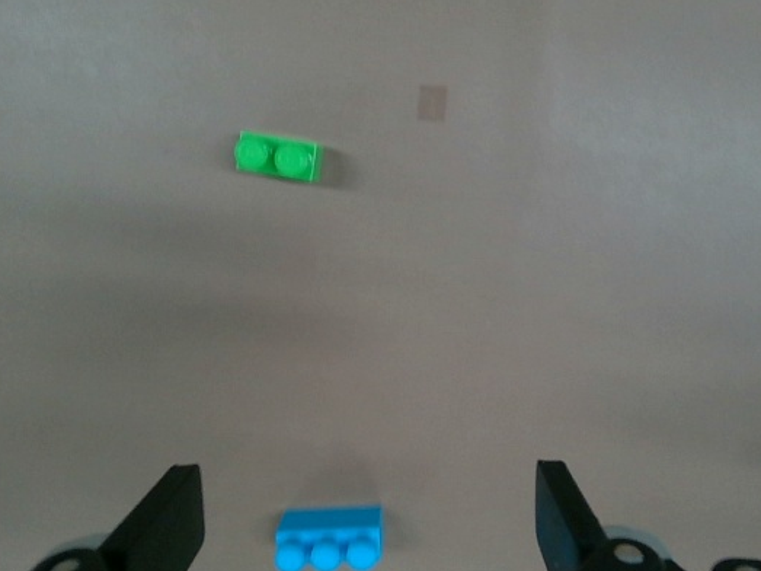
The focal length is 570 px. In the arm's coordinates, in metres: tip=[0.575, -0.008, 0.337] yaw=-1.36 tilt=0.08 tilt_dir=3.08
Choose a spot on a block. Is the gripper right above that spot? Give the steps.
Block: pixel (323, 538)
Spot straight below the gripper: (403, 267)
Offset right in the image ~ -0.078 m
Offset up in the image ~ -0.239 m
Image right, in the arm's axes = (cos(yaw), sin(yaw)) = (cos(-1.36), sin(-1.36)) = (0.209, -0.978)
Image up, in the arm's axes = (-sin(yaw), cos(yaw)) = (0.978, 0.209)
Move = offset right * image right + offset up * image up = -0.078 * (0.209, -0.978) + (-0.239) * (0.978, 0.209) = (-0.250, 0.026) m
New position = tip + move = (0.575, -0.008) + (-0.250, 0.026) = (0.325, 0.018) m
Length of the move = sqrt((-0.250)**2 + 0.026**2) = 0.251 m
Lined up (within 0.02 m)? 0.251 >= 0.02, so no
